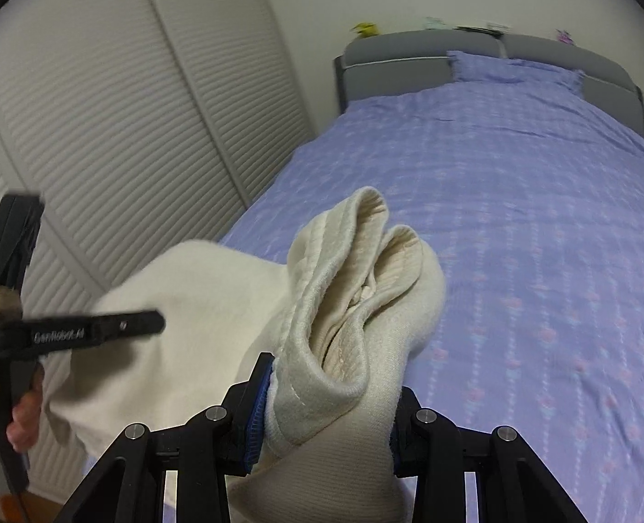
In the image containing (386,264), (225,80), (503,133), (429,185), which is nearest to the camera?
(386,264)

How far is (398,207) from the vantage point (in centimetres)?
51.5

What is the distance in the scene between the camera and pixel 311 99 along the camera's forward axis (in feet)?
6.252

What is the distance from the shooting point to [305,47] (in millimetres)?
1594

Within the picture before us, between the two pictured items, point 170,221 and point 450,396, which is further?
point 170,221

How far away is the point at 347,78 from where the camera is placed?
1.396 meters

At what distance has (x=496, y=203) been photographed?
45.4 cm

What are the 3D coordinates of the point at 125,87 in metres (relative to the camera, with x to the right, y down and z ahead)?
(-0.787, -0.731, 0.774)

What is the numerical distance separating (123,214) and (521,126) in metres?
1.501

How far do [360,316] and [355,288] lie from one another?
0.045ft

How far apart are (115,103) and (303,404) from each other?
125.2 cm

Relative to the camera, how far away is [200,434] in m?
0.061

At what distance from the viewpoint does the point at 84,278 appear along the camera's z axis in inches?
28.54

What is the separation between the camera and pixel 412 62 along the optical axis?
1166 millimetres

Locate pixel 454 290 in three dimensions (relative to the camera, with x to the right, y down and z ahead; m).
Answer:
(0.179, 0.036, 0.350)

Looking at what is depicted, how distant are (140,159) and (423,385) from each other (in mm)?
1224

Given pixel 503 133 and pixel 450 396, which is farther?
pixel 503 133

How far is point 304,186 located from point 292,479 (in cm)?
69.3

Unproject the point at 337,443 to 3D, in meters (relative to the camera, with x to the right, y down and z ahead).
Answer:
(0.005, 0.052, 0.069)

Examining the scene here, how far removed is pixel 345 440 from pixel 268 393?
3.1 centimetres

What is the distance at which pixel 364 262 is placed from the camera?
0.370 feet

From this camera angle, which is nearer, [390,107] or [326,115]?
[390,107]

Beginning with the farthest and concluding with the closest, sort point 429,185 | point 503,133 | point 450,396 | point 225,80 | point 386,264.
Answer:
1. point 225,80
2. point 503,133
3. point 429,185
4. point 450,396
5. point 386,264
